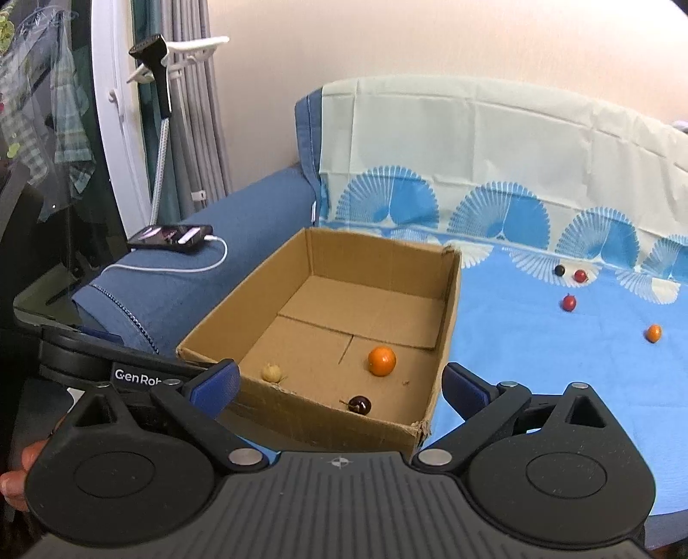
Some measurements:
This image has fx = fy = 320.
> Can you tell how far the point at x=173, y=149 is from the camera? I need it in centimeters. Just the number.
83.2
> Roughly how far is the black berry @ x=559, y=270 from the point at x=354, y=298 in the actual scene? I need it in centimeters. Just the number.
49.1
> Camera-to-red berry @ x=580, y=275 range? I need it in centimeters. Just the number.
59.5
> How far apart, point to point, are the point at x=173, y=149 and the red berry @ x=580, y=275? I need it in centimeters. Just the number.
117.1
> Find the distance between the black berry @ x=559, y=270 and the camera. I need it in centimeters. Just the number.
62.5
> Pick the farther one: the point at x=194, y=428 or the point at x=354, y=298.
point at x=354, y=298
